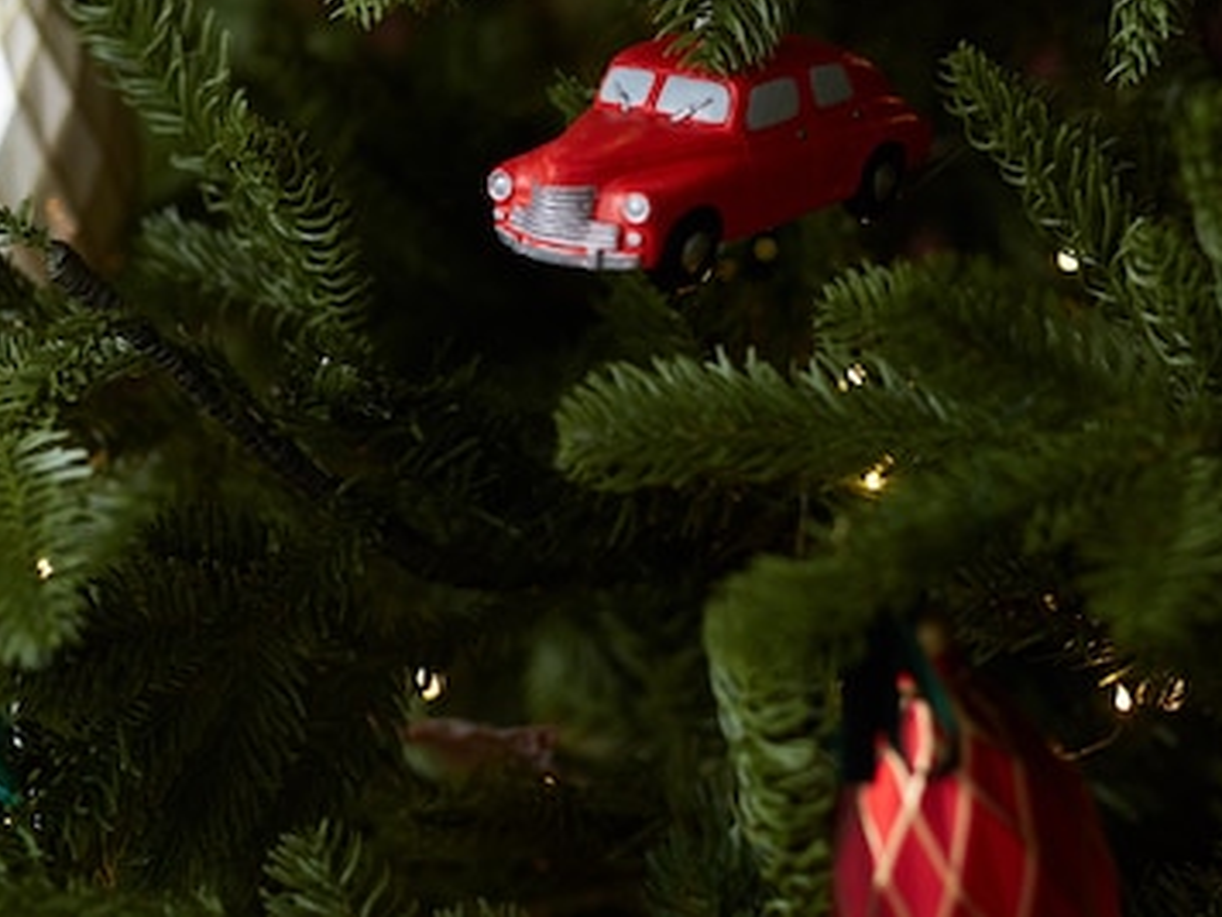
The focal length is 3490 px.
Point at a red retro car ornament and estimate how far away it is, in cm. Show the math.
Position in the image: (705, 159)
Edge pixels: (496, 211), (918, 115)
Size in the image = √((918 − 496)² + (211 − 115)²) = 433 px
Real size ≈ 8.6 cm
Depth = focal length × real size / size in the image = 3490 × 8.6 / 433 = 69.3 cm
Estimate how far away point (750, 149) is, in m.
0.695
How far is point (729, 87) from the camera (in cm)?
69.4
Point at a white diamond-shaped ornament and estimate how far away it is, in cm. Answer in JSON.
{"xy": [39, 115], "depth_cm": 79.3}
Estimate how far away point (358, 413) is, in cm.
73.4
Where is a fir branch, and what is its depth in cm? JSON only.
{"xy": [217, 125], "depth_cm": 70.8}
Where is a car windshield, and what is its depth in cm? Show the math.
Position in the image: (671, 94)
Edge pixels: (598, 84), (729, 104)
Size in the image = √((729 − 598)² + (104 − 84)²) = 133 px
Real size ≈ 2.7 cm
Depth = focal length × real size / size in the image = 3490 × 2.7 / 133 = 70.8 cm
